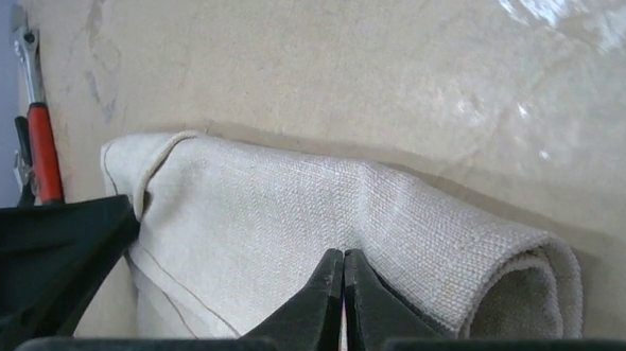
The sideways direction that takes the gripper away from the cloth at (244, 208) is right.
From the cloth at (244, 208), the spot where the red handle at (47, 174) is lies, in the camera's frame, 9.5 in left, 1.3 in up and 9.7 in forward.
